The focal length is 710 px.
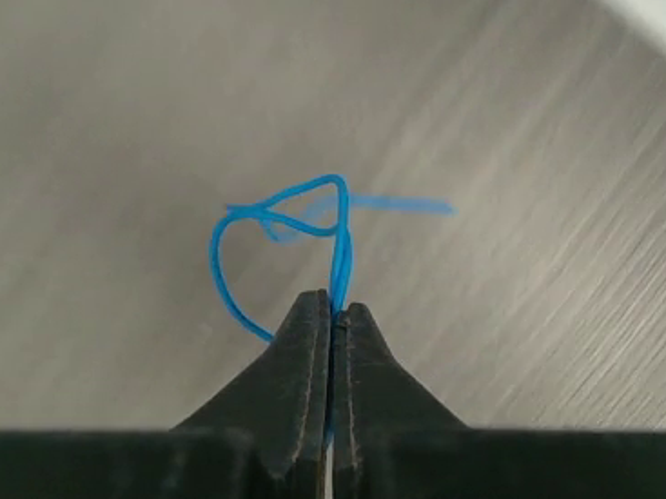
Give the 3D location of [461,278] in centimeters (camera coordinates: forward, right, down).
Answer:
(25.6, 4.6, 1.0)

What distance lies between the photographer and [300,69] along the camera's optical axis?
0.25m

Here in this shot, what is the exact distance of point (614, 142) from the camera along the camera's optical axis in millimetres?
251

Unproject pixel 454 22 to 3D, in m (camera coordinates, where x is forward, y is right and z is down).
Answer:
(0.249, 0.043, -0.081)

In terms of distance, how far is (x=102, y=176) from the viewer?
0.26 m

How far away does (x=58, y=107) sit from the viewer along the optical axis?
256mm

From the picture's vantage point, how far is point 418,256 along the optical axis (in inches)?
10.07

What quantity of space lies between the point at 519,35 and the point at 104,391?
19.8 cm

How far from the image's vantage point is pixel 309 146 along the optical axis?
0.834 feet

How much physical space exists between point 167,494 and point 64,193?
24.4 cm

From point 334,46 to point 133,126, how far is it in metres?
0.08

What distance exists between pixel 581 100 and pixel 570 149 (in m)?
0.02

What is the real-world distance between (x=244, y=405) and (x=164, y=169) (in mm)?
180

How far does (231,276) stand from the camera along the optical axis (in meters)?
0.26

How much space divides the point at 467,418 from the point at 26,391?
16.3 centimetres

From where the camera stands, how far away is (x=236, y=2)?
251 mm

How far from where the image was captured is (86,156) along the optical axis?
0.26m

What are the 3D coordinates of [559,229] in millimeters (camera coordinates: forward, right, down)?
(254, 82, -7)
